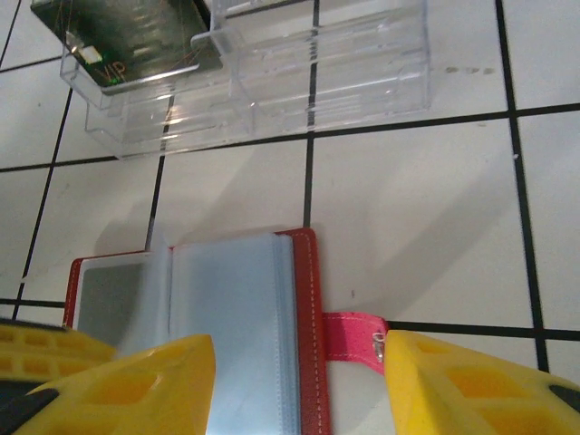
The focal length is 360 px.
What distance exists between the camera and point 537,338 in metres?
0.142

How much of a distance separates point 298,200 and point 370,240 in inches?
1.72

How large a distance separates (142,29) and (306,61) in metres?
0.092

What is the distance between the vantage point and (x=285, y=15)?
0.750 ft

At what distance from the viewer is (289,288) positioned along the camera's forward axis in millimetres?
171

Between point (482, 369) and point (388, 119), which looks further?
point (388, 119)

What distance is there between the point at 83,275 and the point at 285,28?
20.0cm

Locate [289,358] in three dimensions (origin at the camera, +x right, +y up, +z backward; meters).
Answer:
(0.000, -0.062, -0.162)

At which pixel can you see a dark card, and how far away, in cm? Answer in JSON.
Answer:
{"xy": [136, 37], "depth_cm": 19.2}

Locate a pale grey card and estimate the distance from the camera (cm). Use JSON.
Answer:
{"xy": [109, 296], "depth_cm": 20.6}

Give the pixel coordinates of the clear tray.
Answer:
[344, 72]

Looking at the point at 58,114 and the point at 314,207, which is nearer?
the point at 314,207

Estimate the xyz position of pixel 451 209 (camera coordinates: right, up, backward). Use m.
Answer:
(0.075, 0.005, -0.166)

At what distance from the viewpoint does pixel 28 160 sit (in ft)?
0.901

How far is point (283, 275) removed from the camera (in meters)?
0.174

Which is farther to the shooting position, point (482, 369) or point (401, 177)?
point (401, 177)

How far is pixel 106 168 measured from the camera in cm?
24.5

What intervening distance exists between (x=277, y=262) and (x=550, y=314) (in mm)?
118

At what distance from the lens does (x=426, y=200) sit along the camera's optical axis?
171 mm

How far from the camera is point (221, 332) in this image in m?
0.177
